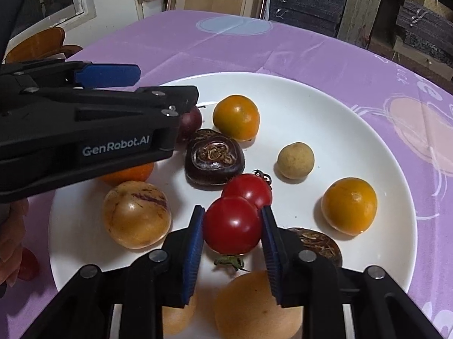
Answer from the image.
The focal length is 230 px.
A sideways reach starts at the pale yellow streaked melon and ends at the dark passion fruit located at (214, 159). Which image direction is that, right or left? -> right
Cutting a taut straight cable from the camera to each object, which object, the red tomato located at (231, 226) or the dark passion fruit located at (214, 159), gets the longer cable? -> the dark passion fruit
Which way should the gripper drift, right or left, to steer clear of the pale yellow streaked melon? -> right
